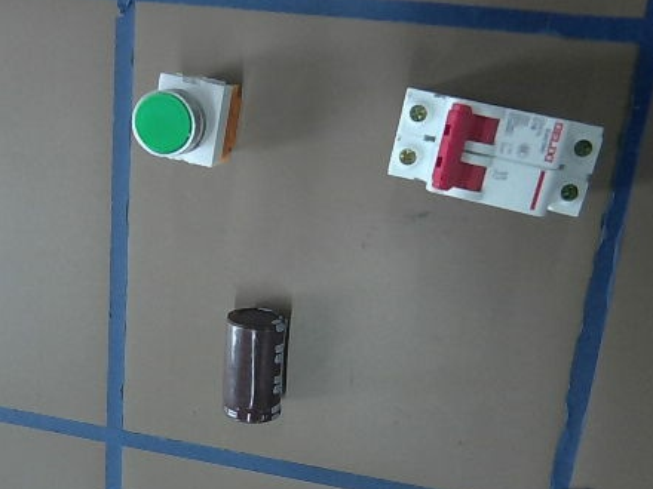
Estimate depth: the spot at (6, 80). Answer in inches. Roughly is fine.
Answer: Roughly 14 inches.
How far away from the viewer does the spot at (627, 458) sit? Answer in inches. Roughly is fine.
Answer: The spot at (627, 458) sits about 13 inches away.
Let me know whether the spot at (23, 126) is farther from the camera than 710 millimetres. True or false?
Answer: False.
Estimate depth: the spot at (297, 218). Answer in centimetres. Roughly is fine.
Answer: 34 centimetres or so.
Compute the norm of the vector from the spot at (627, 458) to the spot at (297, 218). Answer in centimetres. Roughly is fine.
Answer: Approximately 20 centimetres.
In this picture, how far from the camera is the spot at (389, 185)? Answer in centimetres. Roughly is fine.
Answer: I'd estimate 33 centimetres.
